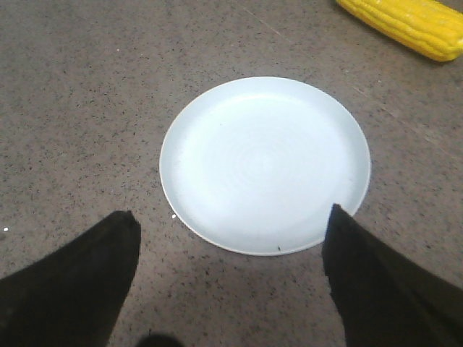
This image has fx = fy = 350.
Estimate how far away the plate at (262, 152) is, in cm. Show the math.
Physical size ≈ 18.0 cm
Opposite edges: (160, 165), (370, 165)
Size in the image = 370 - 160 = 210 px
Distance from the camera = focal length × physical size / size in the image = 350 × 18.0 / 210 = 30.0 cm
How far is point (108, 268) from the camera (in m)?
0.094
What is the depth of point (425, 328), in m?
0.066
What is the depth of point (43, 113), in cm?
37.7
